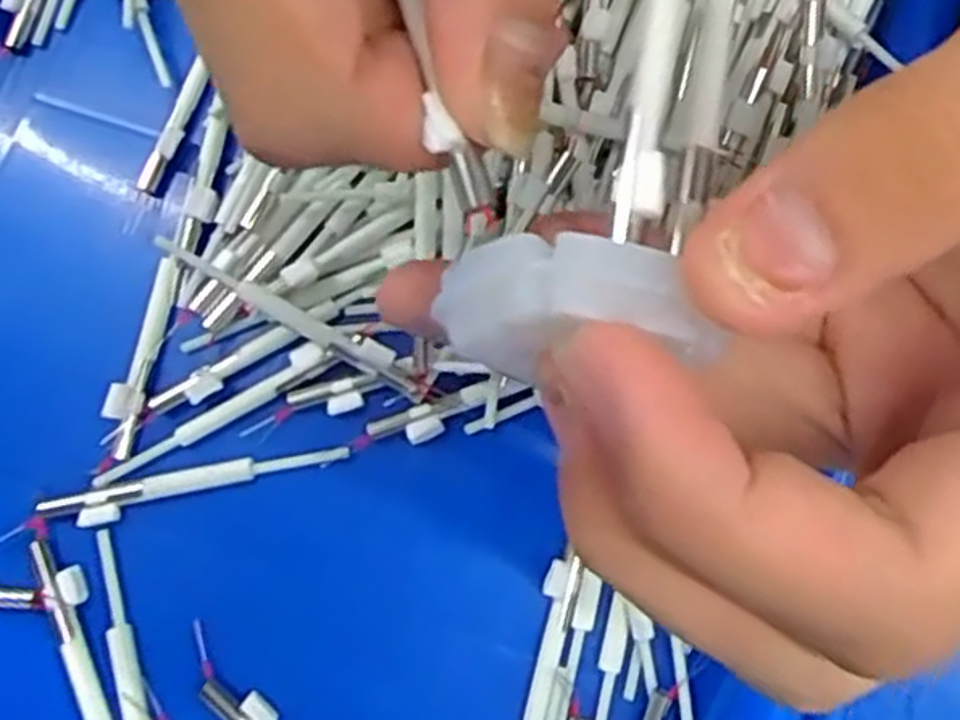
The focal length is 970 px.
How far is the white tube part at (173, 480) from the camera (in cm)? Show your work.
Edges: (32, 513), (350, 448)
Physical size ≈ 7.4 cm
Apparent size = √((350 − 32)² + (513 − 448)²) = 325 px
Depth = focal length × physical size / apparent size = 970 × 7.4 / 325 = 22.1 cm
